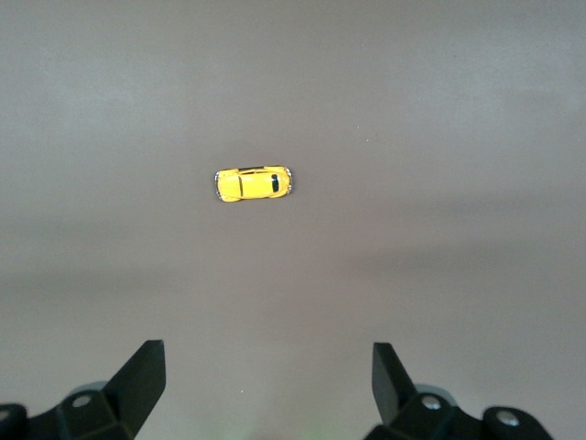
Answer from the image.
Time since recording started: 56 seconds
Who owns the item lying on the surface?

The photo can't tell.

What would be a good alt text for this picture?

A small yellow toy car on a plain grey surface, with two black gripper fingers at the bottom edge.

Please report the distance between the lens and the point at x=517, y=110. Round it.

About 52 centimeters

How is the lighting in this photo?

The lighting is soft and a little dim, with faint shadows and pale reflections on the surface.

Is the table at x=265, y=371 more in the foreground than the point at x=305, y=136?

Nope

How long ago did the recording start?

56 seconds ago

